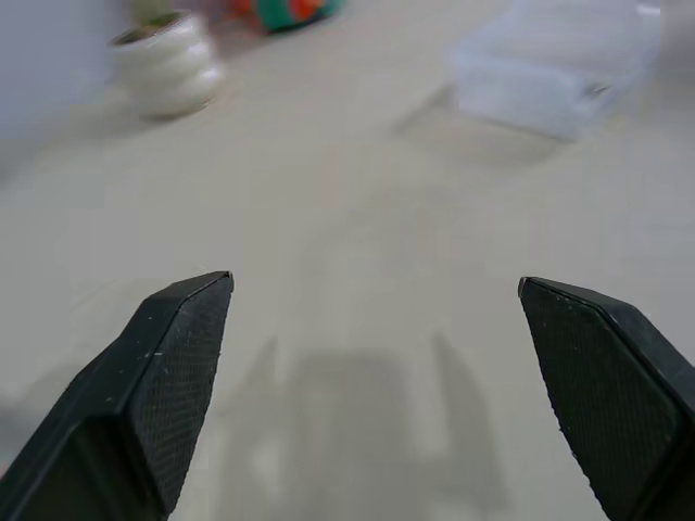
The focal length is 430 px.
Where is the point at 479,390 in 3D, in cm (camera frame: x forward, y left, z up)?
(16.7, -5.2, -5.1)

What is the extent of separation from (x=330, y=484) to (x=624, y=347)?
129 mm

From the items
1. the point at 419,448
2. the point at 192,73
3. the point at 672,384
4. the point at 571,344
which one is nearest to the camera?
the point at 672,384

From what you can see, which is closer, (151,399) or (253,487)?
(151,399)

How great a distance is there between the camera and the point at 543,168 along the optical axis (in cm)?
24.7

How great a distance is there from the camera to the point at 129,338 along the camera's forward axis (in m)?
0.068

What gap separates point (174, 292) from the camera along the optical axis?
0.082 m

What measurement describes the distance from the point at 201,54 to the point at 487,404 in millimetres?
419

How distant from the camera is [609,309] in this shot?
74 mm

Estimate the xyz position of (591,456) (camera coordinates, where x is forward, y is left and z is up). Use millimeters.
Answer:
(75, -43, -35)

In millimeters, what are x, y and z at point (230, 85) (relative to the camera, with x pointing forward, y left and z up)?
(492, 134, 204)

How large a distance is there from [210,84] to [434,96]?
241mm

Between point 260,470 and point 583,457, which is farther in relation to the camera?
point 260,470

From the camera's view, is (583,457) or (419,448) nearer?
(583,457)

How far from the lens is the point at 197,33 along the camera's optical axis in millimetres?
420

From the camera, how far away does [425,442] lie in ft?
0.529

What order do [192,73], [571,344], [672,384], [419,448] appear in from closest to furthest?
1. [672,384]
2. [571,344]
3. [419,448]
4. [192,73]

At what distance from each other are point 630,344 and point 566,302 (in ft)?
0.057

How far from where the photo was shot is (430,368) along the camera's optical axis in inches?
7.14

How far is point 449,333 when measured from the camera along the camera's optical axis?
0.190 m

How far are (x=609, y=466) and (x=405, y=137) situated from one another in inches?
10.68

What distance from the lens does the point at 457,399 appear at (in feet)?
0.552
